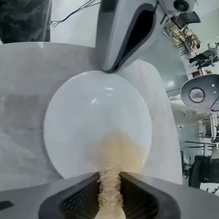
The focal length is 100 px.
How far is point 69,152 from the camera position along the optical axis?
0.378ft

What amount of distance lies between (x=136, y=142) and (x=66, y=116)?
0.346 feet

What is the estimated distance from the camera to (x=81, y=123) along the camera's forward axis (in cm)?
12.8

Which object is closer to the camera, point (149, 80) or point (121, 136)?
point (121, 136)

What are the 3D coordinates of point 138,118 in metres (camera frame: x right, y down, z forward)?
(0.047, 0.014, 0.163)

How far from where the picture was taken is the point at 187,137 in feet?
6.44

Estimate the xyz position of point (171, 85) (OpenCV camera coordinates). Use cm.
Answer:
(120.5, -48.9, 187.6)

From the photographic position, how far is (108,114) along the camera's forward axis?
0.467 ft

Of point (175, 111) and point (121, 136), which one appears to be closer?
point (121, 136)

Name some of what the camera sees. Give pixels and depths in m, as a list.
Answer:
- plate [88,115]: 0.134 m

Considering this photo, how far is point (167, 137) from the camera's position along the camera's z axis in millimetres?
211

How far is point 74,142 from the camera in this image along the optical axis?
4.72 inches

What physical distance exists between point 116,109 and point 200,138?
3.85 metres

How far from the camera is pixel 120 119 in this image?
148mm

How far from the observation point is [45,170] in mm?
91

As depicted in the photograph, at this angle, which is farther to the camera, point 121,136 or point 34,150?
point 121,136

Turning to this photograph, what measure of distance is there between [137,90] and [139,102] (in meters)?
0.02

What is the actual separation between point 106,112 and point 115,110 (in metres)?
0.01
